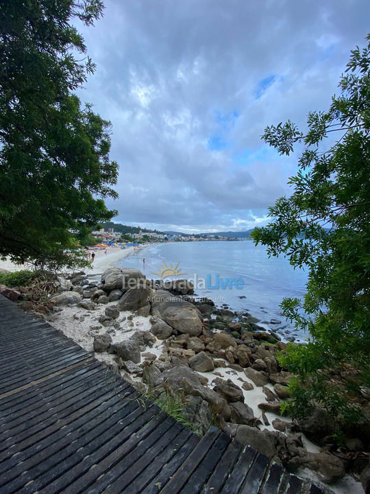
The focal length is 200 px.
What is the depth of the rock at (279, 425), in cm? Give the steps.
Opposite edges: (272, 421), (287, 429)
Real span ~ 37.8 cm
Span in the image = sqrt((287 - 272)**2 + (429 - 421)**2) = 17 px
Distance = focal length * real span / span in the image = 200 * 37.8 / 17 = 444.7 cm
